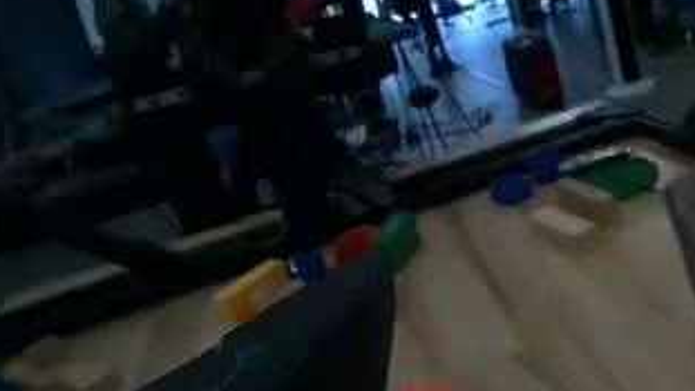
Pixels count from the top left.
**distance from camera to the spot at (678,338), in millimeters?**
416 mm

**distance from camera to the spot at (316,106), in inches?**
29 in

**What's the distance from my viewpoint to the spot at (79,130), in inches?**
48 in

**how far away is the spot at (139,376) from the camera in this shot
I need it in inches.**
25 in

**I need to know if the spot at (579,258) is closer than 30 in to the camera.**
yes

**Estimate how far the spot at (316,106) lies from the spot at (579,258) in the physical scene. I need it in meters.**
0.31 m

